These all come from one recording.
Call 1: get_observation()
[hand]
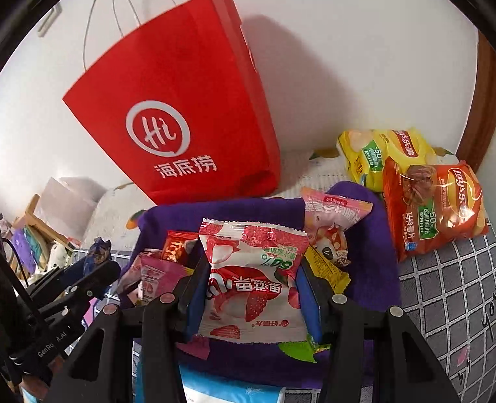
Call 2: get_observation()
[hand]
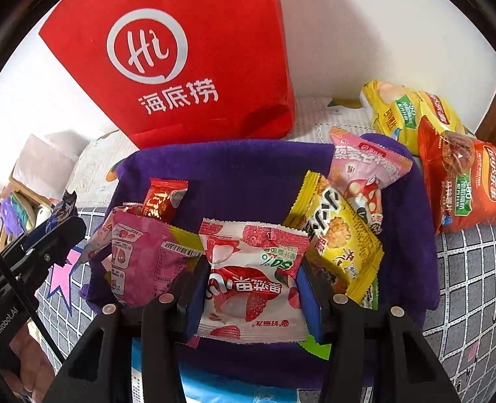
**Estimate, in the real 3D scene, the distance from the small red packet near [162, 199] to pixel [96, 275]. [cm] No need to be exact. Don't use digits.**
Twelve centimetres

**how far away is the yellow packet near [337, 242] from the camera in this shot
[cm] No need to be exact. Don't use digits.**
Eleven centimetres

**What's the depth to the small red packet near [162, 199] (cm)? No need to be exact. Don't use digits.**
Twenty centimetres

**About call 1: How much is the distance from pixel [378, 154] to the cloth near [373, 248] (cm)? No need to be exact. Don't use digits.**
Thirteen centimetres

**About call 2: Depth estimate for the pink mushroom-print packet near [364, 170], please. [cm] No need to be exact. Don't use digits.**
Thirteen centimetres

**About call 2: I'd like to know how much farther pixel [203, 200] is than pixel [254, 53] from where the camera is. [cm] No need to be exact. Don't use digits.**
Eight centimetres

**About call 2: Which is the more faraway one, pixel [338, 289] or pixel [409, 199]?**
Pixel [409, 199]

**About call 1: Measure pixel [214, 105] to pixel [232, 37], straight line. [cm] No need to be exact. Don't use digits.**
Seven centimetres

